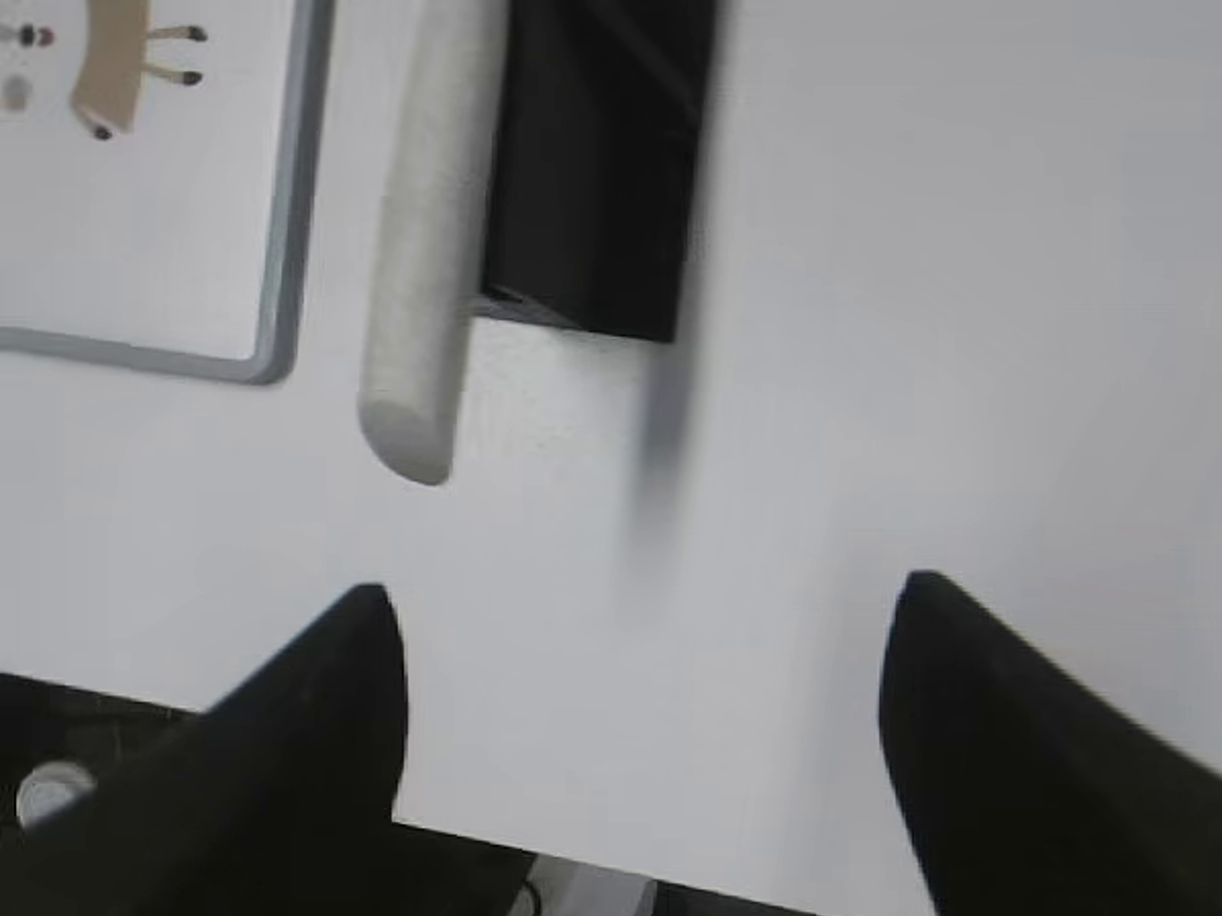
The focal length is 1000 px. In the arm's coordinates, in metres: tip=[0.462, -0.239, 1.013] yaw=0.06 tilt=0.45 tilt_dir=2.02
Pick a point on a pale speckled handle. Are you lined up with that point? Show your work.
Pale speckled handle: at (437, 194)
Spot straight below the gripper: (755, 512)
Error right in the picture ≈ -0.057 m
Error up in the picture ≈ 0.078 m
Picture right, in the arm's axes = (cos(yaw), sin(yaw)) = (cos(0.06), sin(0.06)) = (0.998, 0.060)
Picture up, in the arm's axes = (-sin(yaw), cos(yaw)) = (-0.060, 0.998)
Move = error right × picture right + error up × picture up = -0.057 × (0.998, 0.060) + 0.078 × (-0.060, 0.998) = (-0.062, 0.074) m
New position = tip + move = (0.462, -0.239) + (-0.062, 0.074) = (0.400, -0.165) m
Length of the move = √((-0.062)² + 0.074²) = 0.097 m
Lined up (within 0.02 m)? 0.097 ≥ 0.02, so no
